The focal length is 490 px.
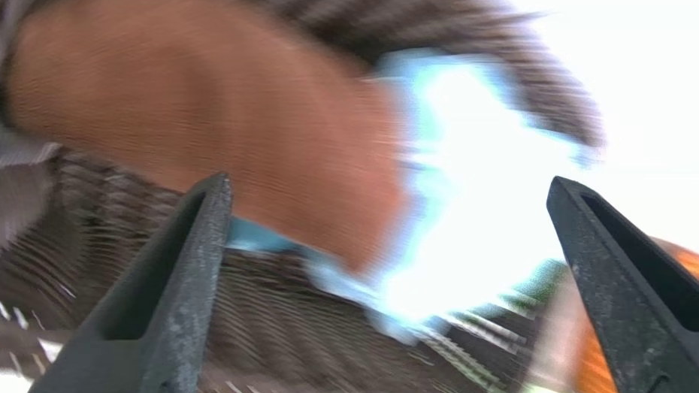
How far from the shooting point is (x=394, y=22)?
244mm

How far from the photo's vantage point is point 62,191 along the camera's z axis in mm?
215

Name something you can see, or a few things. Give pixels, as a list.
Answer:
- towel (198,105)

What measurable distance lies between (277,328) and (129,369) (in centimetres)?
17.5

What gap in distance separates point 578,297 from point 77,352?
0.52m

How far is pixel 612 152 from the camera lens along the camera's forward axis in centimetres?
33.8

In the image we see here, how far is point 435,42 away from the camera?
24.9 centimetres

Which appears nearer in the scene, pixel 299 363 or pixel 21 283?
pixel 21 283

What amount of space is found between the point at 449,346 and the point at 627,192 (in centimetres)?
20.9

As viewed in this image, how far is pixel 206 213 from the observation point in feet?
0.34

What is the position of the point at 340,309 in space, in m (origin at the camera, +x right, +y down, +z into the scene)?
(-0.005, 0.066, 0.281)

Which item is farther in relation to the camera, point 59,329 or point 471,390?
point 471,390

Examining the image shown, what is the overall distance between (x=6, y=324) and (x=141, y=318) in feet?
0.29

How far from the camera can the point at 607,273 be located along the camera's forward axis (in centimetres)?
9.7

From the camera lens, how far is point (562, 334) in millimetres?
484

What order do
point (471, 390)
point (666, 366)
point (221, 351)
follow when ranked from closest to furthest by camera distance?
1. point (666, 366)
2. point (221, 351)
3. point (471, 390)

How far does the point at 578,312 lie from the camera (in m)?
0.50

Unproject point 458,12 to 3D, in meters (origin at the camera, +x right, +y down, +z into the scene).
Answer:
(0.053, -0.089, 0.236)
